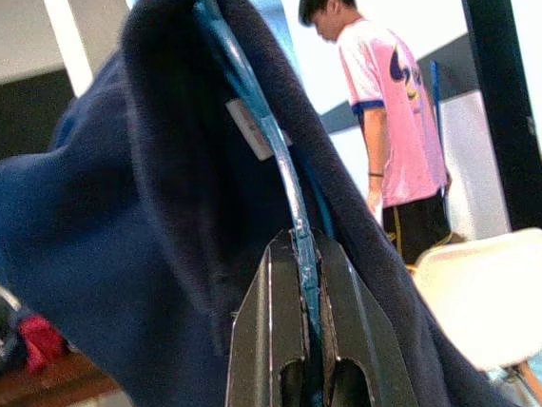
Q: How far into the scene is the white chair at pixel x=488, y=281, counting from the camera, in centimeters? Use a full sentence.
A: Measured from the camera, the white chair at pixel x=488, y=281 is 83.9 centimeters away.
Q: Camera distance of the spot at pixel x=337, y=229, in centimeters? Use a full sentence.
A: The camera is separated from the spot at pixel x=337, y=229 by 10.6 centimeters.
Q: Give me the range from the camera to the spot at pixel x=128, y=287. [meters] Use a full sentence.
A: In camera coordinates, the spot at pixel x=128, y=287 has a depth of 0.126 meters.
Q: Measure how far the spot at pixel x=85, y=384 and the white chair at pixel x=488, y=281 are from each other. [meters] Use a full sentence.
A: The distance of the spot at pixel x=85, y=384 from the white chair at pixel x=488, y=281 is about 0.897 meters.
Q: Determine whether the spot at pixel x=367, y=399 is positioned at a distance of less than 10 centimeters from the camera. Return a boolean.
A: true
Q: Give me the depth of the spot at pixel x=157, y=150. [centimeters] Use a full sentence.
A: The depth of the spot at pixel x=157, y=150 is 10.5 centimeters.
